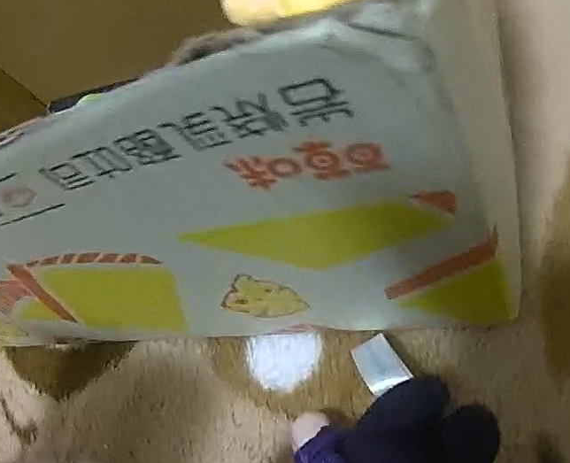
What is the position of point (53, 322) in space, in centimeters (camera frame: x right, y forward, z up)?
(-8.6, 18.7, -3.0)

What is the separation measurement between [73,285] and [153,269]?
3.3 cm

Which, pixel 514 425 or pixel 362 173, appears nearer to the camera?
pixel 362 173

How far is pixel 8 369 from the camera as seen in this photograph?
236mm

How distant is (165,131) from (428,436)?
82mm

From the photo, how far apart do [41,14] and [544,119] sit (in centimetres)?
22.4

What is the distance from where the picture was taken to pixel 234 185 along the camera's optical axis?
0.09 metres

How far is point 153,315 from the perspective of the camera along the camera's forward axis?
16.5 cm

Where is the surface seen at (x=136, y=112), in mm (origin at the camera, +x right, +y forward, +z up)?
(-21, 77, 18)

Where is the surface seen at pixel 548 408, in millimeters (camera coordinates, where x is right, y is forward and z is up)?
(68, 124, -44)

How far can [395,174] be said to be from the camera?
0.279 feet

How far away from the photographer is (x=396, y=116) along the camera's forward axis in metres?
0.07

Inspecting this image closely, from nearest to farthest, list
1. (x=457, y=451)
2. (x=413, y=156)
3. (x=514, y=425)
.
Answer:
(x=413, y=156) < (x=457, y=451) < (x=514, y=425)

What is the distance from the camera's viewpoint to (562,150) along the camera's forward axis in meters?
0.16

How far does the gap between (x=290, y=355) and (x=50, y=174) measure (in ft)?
0.33

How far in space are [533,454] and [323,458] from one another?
56 millimetres

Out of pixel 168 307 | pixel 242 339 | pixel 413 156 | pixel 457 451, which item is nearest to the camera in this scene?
pixel 413 156

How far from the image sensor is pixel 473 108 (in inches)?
3.15

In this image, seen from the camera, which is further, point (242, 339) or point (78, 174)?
point (242, 339)

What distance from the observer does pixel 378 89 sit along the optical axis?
68 millimetres

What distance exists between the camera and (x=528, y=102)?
176 millimetres

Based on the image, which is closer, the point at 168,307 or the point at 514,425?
the point at 514,425

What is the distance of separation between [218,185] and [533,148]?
0.12 m
